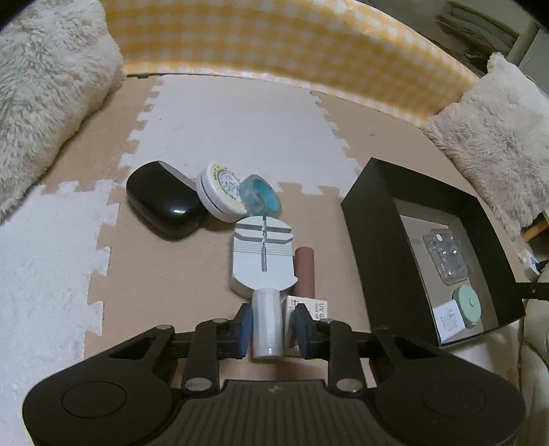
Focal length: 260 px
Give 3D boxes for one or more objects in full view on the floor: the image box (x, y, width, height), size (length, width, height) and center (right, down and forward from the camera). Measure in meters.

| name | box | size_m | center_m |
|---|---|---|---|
| black computer mouse | [126, 161, 81, 78] | [0.076, 0.045, 0.030] | [-0.092, -0.018, 0.201] |
| teal tape roll | [239, 175, 42, 43] | [0.040, 0.035, 0.033] | [-0.013, -0.020, 0.228] |

